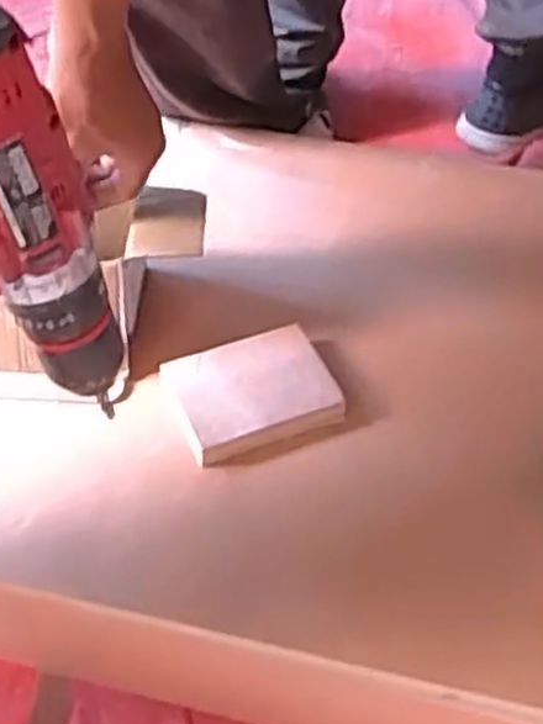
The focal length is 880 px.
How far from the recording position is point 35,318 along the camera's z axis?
0.38m

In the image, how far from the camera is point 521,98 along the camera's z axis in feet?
3.08

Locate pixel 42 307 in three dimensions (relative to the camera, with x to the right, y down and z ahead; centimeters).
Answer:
(-9.9, -2.4, 37.7)

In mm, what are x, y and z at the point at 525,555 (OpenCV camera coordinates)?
(164, 125, 579)

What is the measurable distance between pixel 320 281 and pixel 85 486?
0.25 m

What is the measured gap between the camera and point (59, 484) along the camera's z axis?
1.810ft

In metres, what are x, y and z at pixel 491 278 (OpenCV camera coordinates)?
(0.170, -0.065, 0.688)

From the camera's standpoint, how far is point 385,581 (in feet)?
1.90

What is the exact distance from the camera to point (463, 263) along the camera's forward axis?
0.70 meters

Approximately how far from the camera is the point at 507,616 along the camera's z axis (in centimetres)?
56.5

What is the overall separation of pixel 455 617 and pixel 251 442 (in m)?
0.17

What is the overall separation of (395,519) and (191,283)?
22.4 centimetres

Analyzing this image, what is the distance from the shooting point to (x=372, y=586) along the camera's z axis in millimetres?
574

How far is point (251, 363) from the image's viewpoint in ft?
1.90

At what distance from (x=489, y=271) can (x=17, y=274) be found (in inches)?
17.11

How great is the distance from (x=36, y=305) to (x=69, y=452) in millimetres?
206

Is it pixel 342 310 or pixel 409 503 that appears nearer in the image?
pixel 409 503

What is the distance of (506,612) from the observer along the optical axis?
22.27 inches

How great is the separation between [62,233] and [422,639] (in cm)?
36.0

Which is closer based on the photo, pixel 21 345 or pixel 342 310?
pixel 21 345
